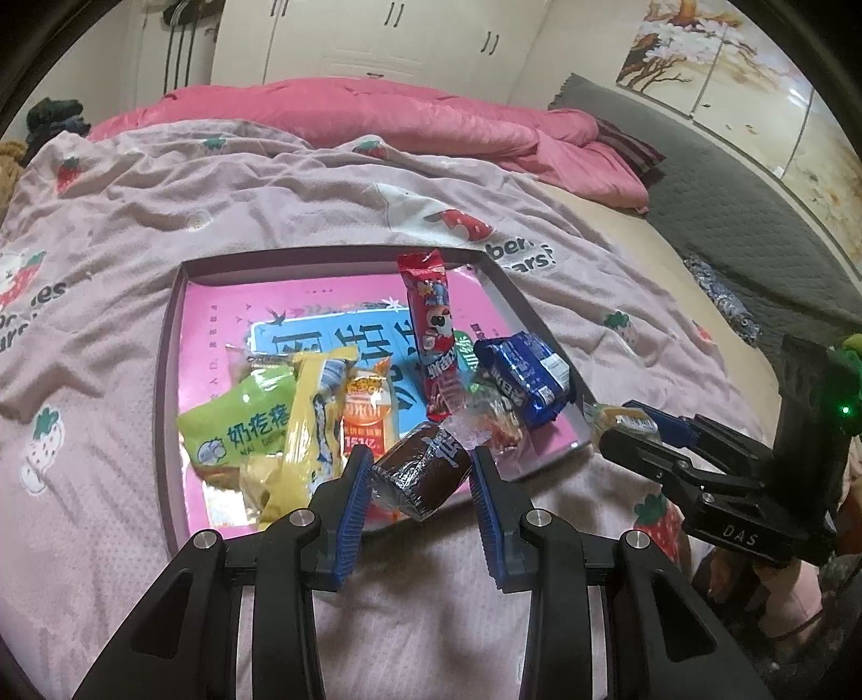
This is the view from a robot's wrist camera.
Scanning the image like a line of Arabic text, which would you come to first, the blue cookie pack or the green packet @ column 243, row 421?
The blue cookie pack
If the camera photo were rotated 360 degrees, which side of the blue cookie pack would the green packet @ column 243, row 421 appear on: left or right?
Left
